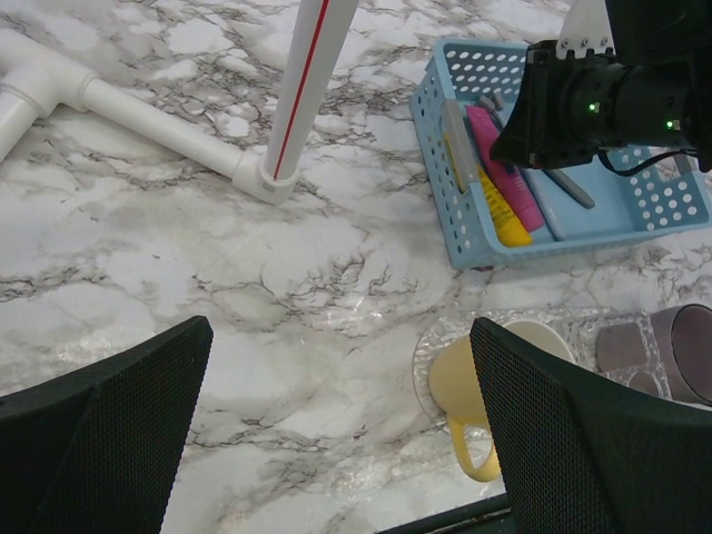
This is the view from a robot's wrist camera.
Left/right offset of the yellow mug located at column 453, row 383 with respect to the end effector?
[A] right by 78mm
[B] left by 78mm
A
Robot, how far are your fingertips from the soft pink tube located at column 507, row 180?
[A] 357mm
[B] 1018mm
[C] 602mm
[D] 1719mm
A
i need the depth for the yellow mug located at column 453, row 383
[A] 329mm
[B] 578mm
A
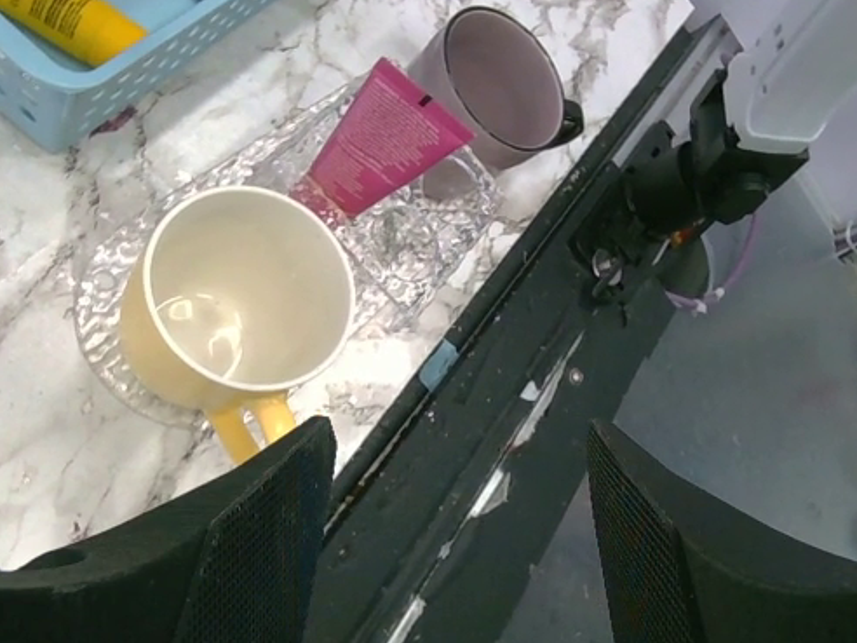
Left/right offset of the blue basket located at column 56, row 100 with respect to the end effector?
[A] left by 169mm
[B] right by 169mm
A
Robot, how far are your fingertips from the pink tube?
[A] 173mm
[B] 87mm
A
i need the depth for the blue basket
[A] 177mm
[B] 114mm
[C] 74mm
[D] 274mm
D
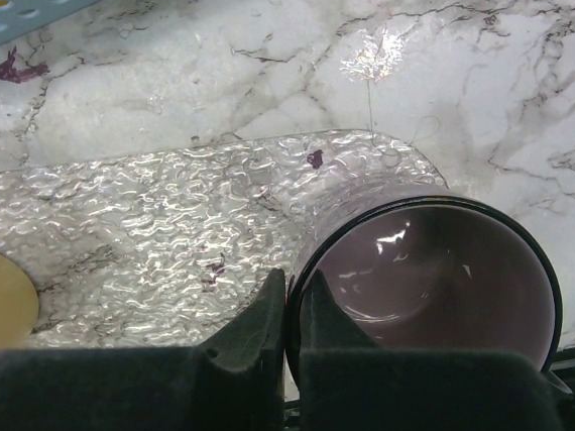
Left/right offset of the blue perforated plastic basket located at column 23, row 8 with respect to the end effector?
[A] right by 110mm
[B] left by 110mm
B
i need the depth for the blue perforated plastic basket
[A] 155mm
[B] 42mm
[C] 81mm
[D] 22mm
A
